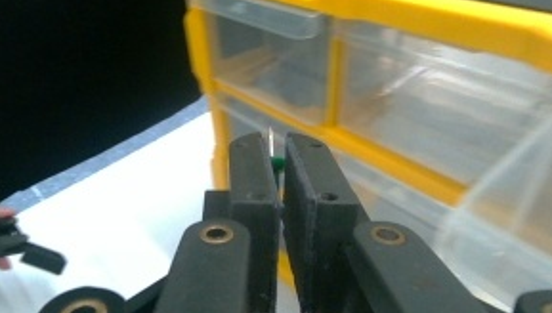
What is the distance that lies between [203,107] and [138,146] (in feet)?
0.976

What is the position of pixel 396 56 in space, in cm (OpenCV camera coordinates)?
(6.1, -5.2, 22.0)

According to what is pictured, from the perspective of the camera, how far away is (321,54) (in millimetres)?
265

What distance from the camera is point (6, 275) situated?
0.450m

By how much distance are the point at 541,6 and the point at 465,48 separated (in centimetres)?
3.2

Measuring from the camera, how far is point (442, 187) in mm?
247

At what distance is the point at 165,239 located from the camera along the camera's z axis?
1.611ft

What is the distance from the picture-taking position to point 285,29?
9.69 inches

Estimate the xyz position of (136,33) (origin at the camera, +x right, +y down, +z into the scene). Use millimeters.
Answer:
(-458, -404, 1315)

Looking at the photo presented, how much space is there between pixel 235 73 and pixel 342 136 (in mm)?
106

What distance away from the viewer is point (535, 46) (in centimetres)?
17.4

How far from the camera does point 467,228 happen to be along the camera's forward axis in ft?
0.407

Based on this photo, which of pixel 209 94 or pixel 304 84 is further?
pixel 209 94

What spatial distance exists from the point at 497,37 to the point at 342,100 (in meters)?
0.106

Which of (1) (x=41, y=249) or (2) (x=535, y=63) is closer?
(2) (x=535, y=63)

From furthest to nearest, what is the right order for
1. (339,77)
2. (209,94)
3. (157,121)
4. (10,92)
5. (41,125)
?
(157,121) → (41,125) → (10,92) → (209,94) → (339,77)

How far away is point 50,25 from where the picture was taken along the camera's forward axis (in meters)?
1.120

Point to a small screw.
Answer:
(272, 149)
